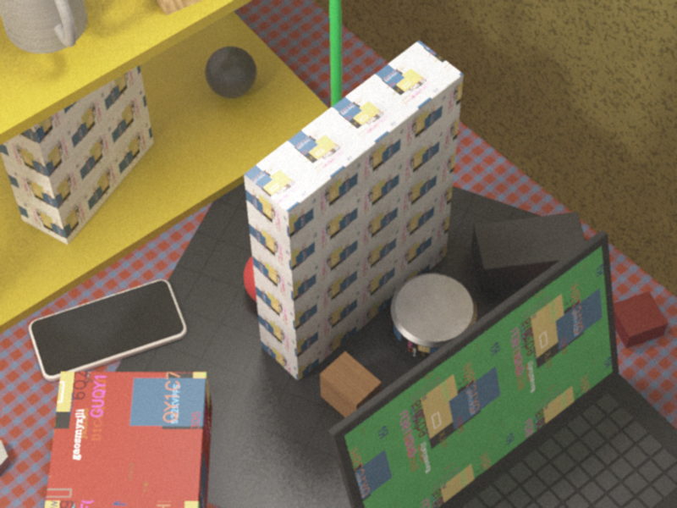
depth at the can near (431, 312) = 1.49 m
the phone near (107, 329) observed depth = 1.52 m
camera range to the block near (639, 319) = 1.50 m
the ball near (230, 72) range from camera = 1.62 m
